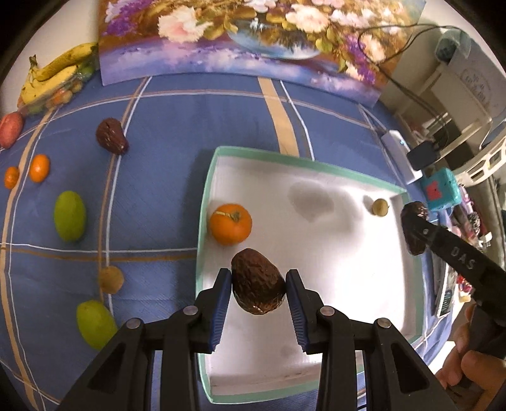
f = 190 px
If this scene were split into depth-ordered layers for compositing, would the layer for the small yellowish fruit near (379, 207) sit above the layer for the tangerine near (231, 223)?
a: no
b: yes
a: no
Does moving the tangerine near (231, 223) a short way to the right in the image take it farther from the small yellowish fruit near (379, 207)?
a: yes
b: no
b: no
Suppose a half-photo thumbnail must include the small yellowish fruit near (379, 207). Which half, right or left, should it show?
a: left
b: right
b: right
